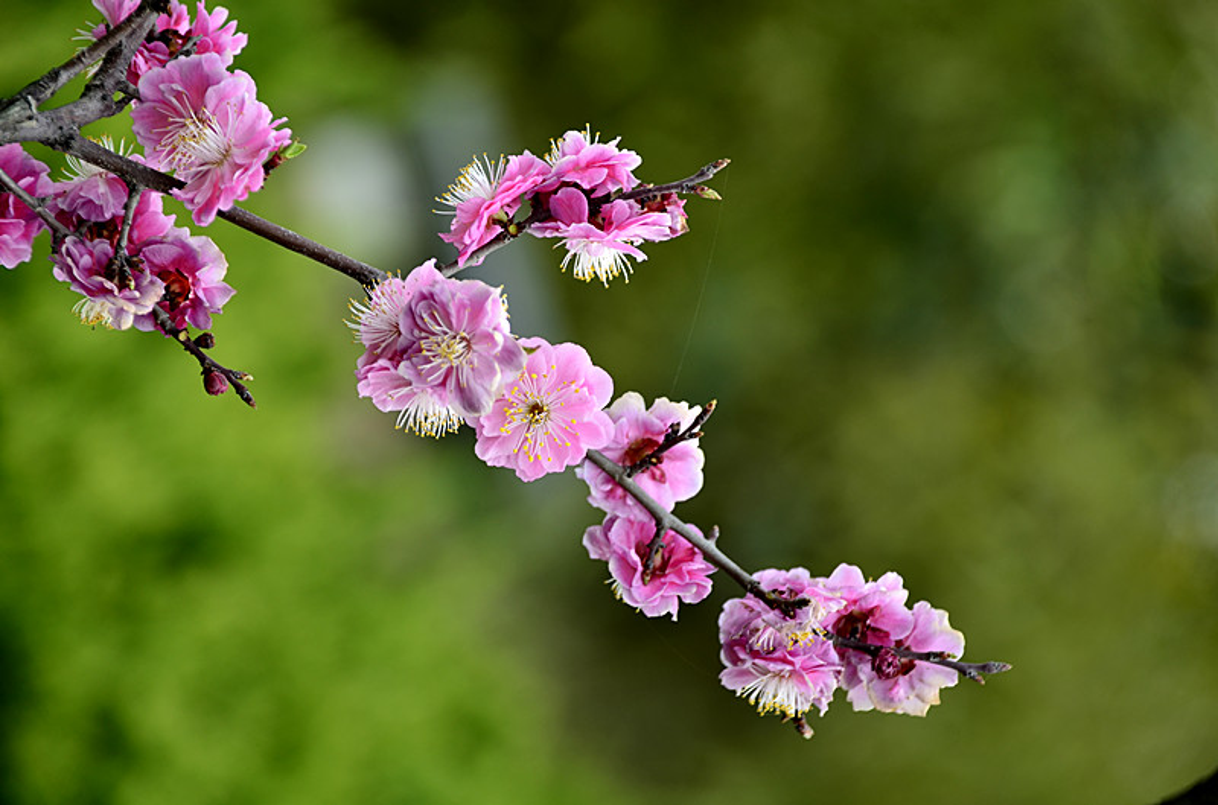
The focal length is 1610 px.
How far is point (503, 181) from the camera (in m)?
0.30
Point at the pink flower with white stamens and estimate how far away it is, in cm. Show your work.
Location: (206, 131)
Edge pixels: (168, 64), (242, 198)
Size in the image = √((242 − 168)² + (198 − 64)²) = 153 px
True size ≈ 2.7 cm
Distance from the camera = focal length × true size / size in the image = 1610 × 2.7 / 153 = 28.4 cm
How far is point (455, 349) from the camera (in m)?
0.28
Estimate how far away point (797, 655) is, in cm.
31.8
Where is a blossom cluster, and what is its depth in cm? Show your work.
Location: (562, 206)
Edge pixels: (437, 200), (684, 212)
Size in the image = √((684 − 437)² + (212 − 200)²) = 247 px
True size ≈ 4.6 cm
Distance from the camera = focal length × true size / size in the image = 1610 × 4.6 / 247 = 30.0 cm
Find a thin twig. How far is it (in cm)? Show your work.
Location: (204, 358)
Edge pixels: (153, 312), (256, 404)
Size in the image = √((256 − 153)² + (404 − 312)²) = 138 px
True size ≈ 2.6 cm
Distance from the camera = focal length × true size / size in the image = 1610 × 2.6 / 138 = 30.3 cm
